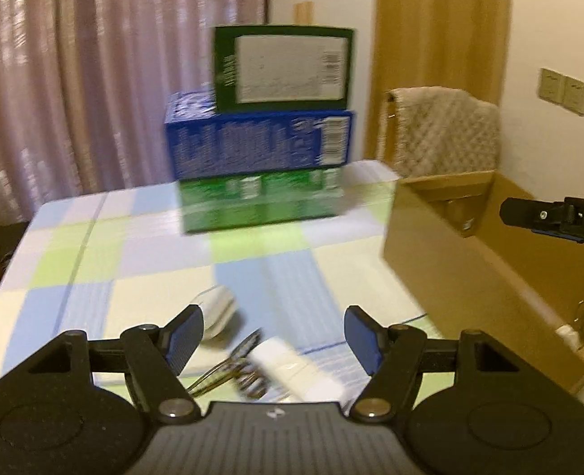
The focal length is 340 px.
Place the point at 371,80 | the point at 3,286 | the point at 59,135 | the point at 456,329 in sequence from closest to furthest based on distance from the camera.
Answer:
the point at 456,329 → the point at 3,286 → the point at 371,80 → the point at 59,135

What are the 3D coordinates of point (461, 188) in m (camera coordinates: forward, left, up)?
(0.461, -0.260, 0.073)

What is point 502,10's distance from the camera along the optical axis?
66.6 cm

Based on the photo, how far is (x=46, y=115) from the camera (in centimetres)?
109.4

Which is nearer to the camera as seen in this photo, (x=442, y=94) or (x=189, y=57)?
(x=442, y=94)

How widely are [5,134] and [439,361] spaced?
5.591 ft

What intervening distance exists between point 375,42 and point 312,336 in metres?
0.624

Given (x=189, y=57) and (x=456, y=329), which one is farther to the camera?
(x=189, y=57)

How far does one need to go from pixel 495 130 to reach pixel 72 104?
4.989 feet

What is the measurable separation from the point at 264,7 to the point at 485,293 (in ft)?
4.489

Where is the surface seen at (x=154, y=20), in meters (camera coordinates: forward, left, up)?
(1.058, 0.542, 0.874)

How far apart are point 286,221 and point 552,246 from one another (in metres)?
0.434

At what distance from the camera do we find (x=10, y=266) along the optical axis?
0.415 meters

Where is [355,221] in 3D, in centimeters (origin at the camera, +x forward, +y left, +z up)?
(57.1, -10.9, 2.7)

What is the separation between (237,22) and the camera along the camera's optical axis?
1230mm

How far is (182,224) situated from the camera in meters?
0.508

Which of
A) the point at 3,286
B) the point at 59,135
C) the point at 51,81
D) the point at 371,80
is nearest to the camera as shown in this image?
the point at 3,286

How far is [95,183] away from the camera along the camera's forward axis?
129.8 cm

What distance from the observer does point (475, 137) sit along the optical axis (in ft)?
2.612

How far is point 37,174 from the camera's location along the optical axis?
1214mm

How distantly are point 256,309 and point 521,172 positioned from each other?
2.994ft

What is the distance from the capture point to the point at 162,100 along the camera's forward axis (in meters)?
1.262
